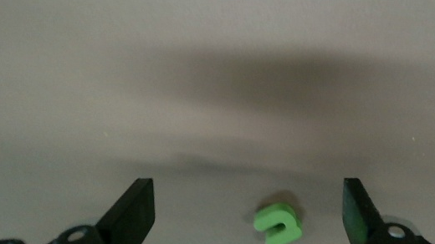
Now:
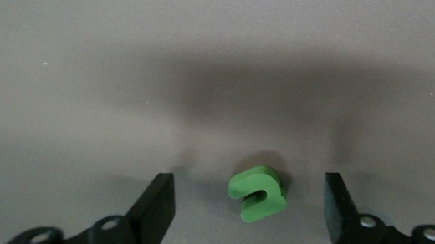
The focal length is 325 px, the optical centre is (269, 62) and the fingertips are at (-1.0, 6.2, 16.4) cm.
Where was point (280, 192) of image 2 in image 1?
[295, 223]
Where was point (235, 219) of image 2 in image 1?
out of view
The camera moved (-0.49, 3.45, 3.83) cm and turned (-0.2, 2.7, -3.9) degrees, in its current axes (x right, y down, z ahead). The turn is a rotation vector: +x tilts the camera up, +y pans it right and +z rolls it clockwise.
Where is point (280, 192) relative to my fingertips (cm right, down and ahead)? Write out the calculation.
In image 1: (295, 223)
Lens distortion: small
With the camera's turn undone = (295, 223) rotated by (0.2, -2.7, 3.9) degrees = (269, 222)
Parallax in y = 222 - 192 = 30 px
Pixels from centre = 222 - 62 = 160 px
Depth = (focal length · move down - pixels from centre · move ahead) / parallax = (325 · 3.45 - 160 · 3.83) / 30 = (1121.25 - 612.8) / 30 = 508.45 / 30 = 16.9 cm
Right of the camera = (x - centre x) · depth / focal length = (280 - 269) · 16.9 / 325 = 0.6 cm
Down from the camera = (y - centre y) · depth / focal length = (192 - 62) · 16.9 / 325 = 6.8 cm
From the fingertips = (right, down, depth) - fingertips = (0.6, 6.8, 16.9) - (-1.0, 6.2, 16.4) = (1.6, 0.6, 0.5) cm
If I closed now, would that point be between the fingertips? yes
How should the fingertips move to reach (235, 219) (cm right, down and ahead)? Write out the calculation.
In image 1: out of view, so can't triangulate
Depth by eye ≈ 16.9 cm
Right of the camera = (x - centre x) · depth / focal length = (235 - 269) · 16.9 / 325 = -1.8 cm
Down from the camera = (y - centre y) · depth / focal length = (219 - 62) · 16.9 / 325 = 8.2 cm
From the fingertips = (right, down, depth) - fingertips = (-1.8, 8.2, 16.9) - (-1.0, 6.2, 16.4) = (-0.8, 2.0, 0.5) cm
If I closed now, would that point be between the fingertips? no
